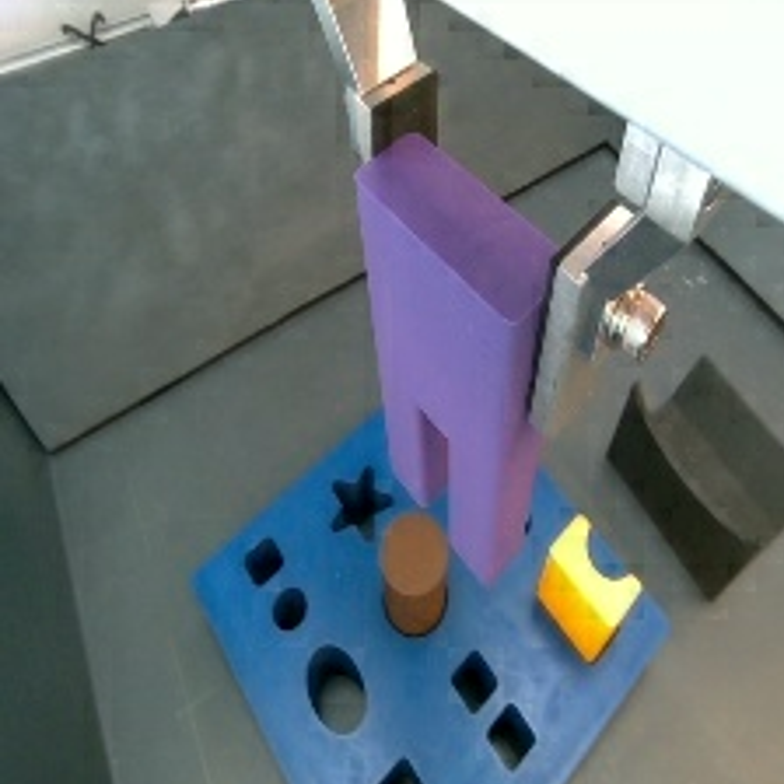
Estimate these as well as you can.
The real-world width of the brown cylinder is close to 3.4 centimeters.
Measured point to point, the brown cylinder at column 414, row 547 and the yellow block at column 586, row 607 are 10.4 centimeters apart.
The depth of the brown cylinder is 32.5 centimeters.
